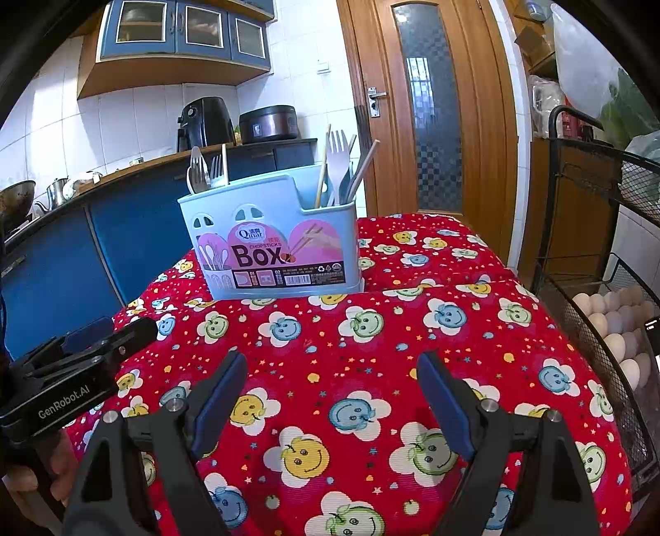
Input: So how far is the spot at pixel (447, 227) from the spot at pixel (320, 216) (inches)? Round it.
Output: 11 in
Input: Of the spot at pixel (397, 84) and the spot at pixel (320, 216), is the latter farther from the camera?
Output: no
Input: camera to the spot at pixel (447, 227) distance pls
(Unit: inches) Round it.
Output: 16 in
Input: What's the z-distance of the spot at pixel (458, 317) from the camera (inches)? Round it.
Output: 8 in
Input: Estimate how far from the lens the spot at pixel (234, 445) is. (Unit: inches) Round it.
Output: 5 in
